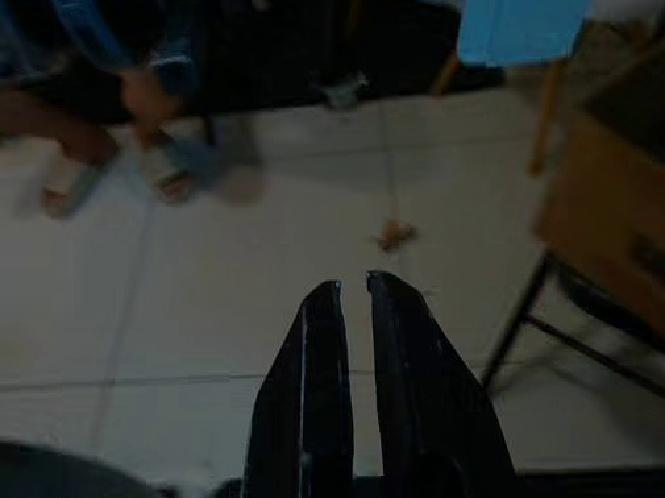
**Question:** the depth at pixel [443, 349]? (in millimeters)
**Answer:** roughly 84 mm

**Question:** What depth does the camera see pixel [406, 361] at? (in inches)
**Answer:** roughly 3.1 in

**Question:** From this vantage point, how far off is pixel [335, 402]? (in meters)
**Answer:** roughly 0.074 m

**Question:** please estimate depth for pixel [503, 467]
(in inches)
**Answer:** roughly 2.7 in

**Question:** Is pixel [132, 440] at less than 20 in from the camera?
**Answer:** no

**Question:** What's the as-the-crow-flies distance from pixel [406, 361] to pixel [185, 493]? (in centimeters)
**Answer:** roughly 84.8 cm

